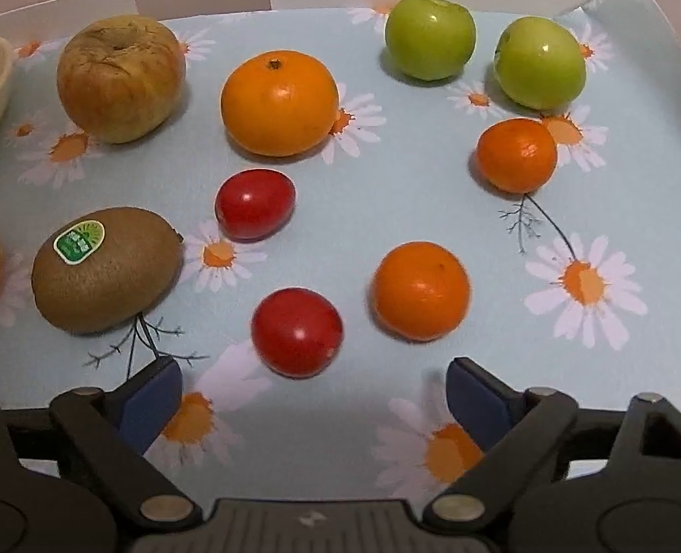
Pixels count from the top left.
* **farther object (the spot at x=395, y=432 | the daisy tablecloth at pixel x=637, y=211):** the daisy tablecloth at pixel x=637, y=211
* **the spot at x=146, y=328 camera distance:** 0.19 m
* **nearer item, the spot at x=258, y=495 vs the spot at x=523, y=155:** the spot at x=258, y=495
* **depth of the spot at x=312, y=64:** 0.22 m
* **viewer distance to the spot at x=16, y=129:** 0.27 m
